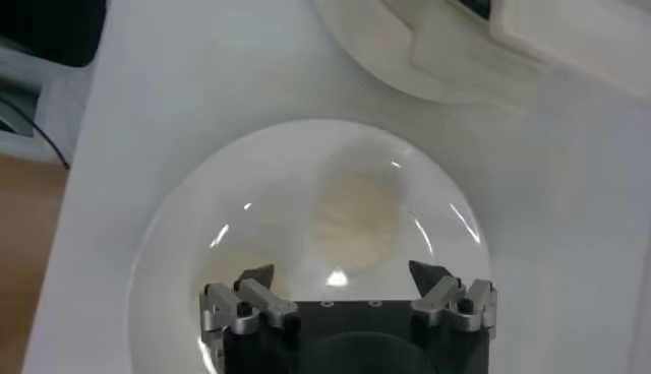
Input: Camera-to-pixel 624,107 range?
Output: 36.5 cm
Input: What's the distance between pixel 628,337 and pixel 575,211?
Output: 15.7 cm
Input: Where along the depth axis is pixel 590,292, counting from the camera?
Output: 35.8 cm
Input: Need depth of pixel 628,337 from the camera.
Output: 36.8 cm
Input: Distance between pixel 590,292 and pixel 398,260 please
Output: 22.8 cm
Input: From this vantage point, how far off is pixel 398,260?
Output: 30.8 cm
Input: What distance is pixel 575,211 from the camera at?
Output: 35.3 cm
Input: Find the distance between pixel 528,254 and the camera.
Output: 34.2 cm
